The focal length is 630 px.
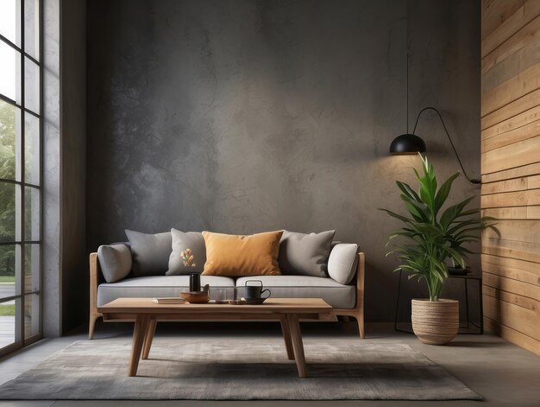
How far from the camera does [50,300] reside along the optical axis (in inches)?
190

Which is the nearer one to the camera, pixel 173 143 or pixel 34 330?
pixel 34 330

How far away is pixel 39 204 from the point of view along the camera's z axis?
4746mm

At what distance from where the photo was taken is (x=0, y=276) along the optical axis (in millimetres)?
3953

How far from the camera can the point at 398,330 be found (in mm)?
5176

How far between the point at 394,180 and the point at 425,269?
1.12 meters

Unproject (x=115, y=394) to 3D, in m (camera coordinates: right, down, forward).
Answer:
(-0.76, 0.94, 3.11)

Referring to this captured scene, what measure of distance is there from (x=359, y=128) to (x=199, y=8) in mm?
1793

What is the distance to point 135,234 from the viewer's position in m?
5.24

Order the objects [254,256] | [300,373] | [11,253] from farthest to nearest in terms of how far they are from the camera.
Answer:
[254,256] > [11,253] > [300,373]

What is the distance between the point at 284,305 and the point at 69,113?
269 cm

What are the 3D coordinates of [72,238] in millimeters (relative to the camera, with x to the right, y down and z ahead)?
(-1618, 282, 5164)

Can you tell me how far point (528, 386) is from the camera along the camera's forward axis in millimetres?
3359

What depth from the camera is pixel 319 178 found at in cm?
565

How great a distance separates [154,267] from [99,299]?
2.03 feet

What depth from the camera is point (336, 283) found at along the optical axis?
4812 mm

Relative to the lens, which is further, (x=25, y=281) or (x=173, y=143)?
(x=173, y=143)

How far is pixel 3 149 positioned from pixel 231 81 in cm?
223

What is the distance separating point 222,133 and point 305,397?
3078 millimetres

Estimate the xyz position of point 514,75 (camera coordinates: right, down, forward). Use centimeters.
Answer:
(182, -95, 471)

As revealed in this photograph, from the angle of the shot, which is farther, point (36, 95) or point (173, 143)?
point (173, 143)

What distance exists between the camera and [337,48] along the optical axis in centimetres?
569

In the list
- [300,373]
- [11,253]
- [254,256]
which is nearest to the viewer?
[300,373]
